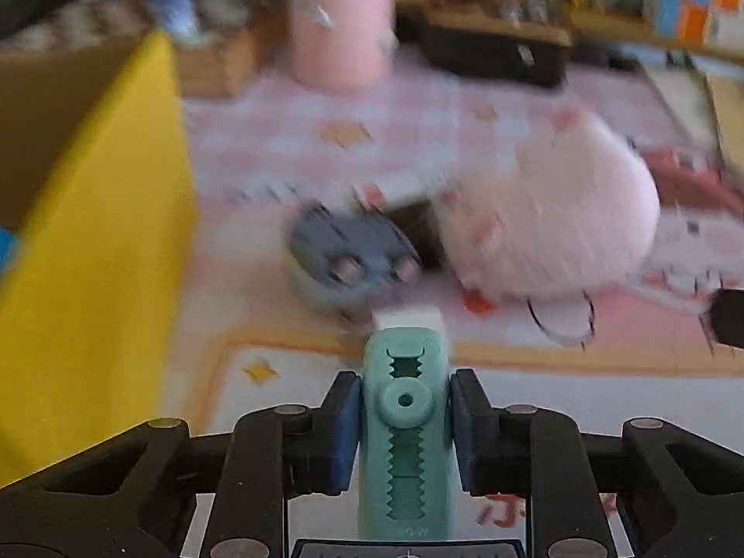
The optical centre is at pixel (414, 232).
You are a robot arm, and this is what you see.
Q1. Assuming the axes x right, y down, z forward, what is the location of the plush toy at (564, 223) in centimetres relative to the camera?
A1. (6.8, -1.0, 25.2)

Q2. Find the teal plastic clip in the camera frame (x right, y down, z forward) and report its coordinates in centimetres.
A2. (-0.1, 4.2, 12.0)

